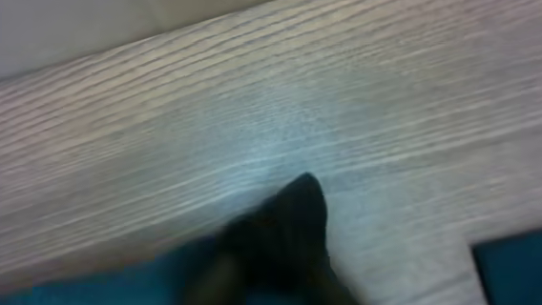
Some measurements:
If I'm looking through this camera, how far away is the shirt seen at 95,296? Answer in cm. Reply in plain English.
The depth is 23cm.

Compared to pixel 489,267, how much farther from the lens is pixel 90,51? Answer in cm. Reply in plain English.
About 5cm further away.

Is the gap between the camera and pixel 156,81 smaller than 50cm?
yes

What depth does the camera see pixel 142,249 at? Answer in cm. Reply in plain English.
24cm, roughly.

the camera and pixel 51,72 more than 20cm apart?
yes

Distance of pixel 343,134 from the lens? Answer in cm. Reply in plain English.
Roughly 24cm from the viewpoint.

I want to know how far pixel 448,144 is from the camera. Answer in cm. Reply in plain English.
24cm, roughly.

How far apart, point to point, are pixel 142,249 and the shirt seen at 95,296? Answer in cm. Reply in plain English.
Close to 5cm.

